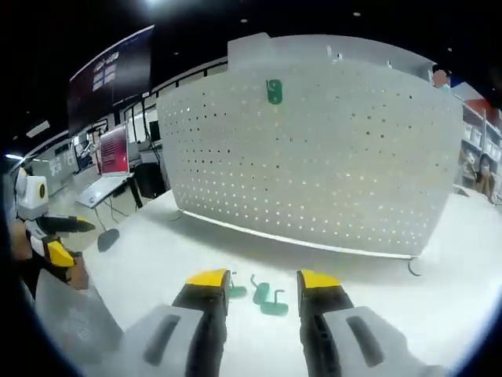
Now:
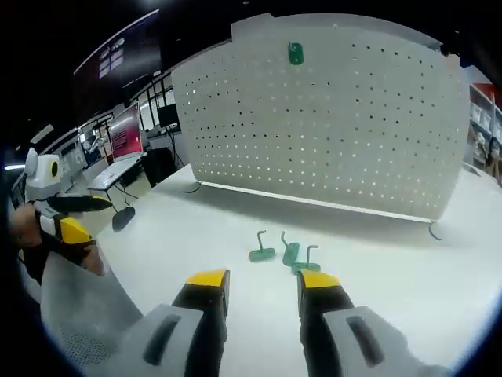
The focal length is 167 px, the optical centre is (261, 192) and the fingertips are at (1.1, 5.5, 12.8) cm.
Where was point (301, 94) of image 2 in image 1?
[280, 133]
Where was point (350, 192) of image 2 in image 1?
[325, 231]
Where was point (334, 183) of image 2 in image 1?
[309, 223]
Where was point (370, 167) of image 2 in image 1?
[347, 208]
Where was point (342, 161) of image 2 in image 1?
[318, 202]
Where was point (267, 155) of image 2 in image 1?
[245, 192]
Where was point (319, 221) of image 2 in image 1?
[293, 260]
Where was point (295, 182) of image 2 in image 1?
[272, 220]
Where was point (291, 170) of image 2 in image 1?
[269, 208]
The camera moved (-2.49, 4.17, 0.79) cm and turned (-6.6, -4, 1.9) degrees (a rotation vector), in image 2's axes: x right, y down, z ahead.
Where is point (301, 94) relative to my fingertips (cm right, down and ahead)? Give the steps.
Match in image 1: (280, 133)
Lens distortion: too large to triangulate
Depth ≈ 25.0 cm
Right of the camera ≈ 7.1 cm
Down from the camera ≈ -17.3 cm
From the fingertips = (right, down, depth) − fingertips = (7.1, -17.3, 25.0) − (1.1, 5.5, 12.8) = (6.0, -22.8, 12.2) cm
Between the fingers? no
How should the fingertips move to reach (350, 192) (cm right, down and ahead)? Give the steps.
Match in image 1: (325, 231)
Lens distortion: too large to triangulate
Depth ≈ 31.0 cm
Right of the camera ≈ 18.5 cm
Down from the camera ≈ -0.2 cm
From the fingertips = (right, down, depth) − fingertips = (18.5, -0.2, 31.0) − (1.1, 5.5, 12.8) = (17.4, -5.7, 18.2) cm
Between the fingers? no
